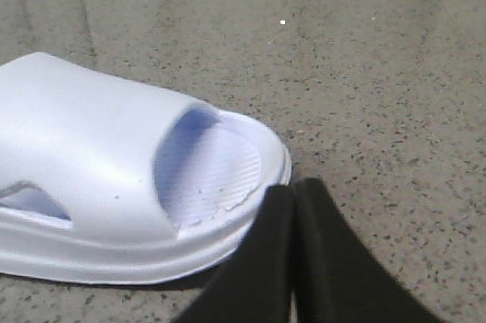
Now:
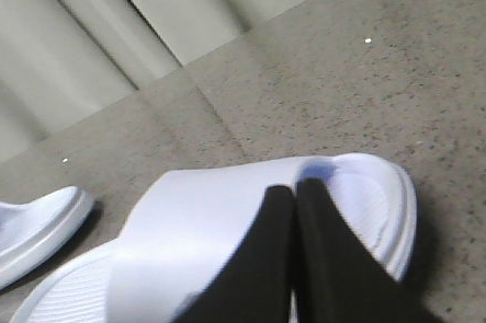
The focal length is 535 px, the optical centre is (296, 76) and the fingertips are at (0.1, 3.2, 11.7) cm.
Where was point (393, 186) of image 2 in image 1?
[274, 159]
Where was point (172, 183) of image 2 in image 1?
[42, 66]
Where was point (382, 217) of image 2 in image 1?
[250, 181]
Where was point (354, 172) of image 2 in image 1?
[236, 133]
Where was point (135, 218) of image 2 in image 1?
out of view
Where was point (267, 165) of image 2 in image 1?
[153, 90]
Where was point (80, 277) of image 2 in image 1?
out of view
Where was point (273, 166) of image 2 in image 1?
[160, 94]
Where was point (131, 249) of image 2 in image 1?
out of view
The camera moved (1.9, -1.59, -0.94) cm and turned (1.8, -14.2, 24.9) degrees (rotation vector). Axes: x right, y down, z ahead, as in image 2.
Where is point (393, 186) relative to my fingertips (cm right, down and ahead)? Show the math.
Match in image 1: (274, 159)
Lens distortion: small
Corrected for the turn = (274, 159) rotated by (-1.8, 14.2, -24.9) degrees = (447, 151)
Parallax in x = 447 - 393 = 54 px
Pixels from centre = 447 - 296 = 151 px
Depth = (focal length × move right - pixels from centre × move ahead) / parallax = (535 × 1.9 - 151 × (-0.94)) / 54 = (1016.5 - (-141.94)) / 54 = 1158.44 / 54 = 21.5 cm
Right of the camera = (x - centre x) × depth / focal length = (393 - 296) × 21.5 / 535 = 3.9 cm
Down from the camera = (y - centre y) × depth / focal length = (186 - 76) × 21.5 / 535 = 4.4 cm
From the fingertips = (right, down, depth) - fingertips = (3.9, 4.4, 21.5) - (0.1, 3.2, 11.7) = (3.8, 1.2, 9.8) cm
Between the fingers? no
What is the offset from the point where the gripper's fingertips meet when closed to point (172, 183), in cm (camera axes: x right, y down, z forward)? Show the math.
Match in image 1: (42, 66)
Lens distortion: small
Corrected for the turn = (42, 66) rotated by (-1.8, 14.2, -24.9) degrees = (207, 155)
Parallax in x = 207 - 172 = 35 px
Pixels from centre = 207 - 296 = -89 px
Depth = (focal length × move right - pixels from centre × move ahead) / parallax = (535 × 1.9 - (-89) × (-0.94)) / 35 = (1016.5 - 83.66) / 35 = 932.84 / 35 = 26.7 cm
Right of the camera = (x - centre x) × depth / focal length = (172 - 296) × 26.7 / 535 = -6.2 cm
Down from the camera = (y - centre y) × depth / focal length = (183 - 76) × 26.7 / 535 = 5.3 cm
From the fingertips = (right, down, depth) - fingertips = (-6.2, 5.3, 26.7) - (0.1, 3.2, 11.7) = (-6.3, 2.1, 15.0) cm
Between the fingers? no
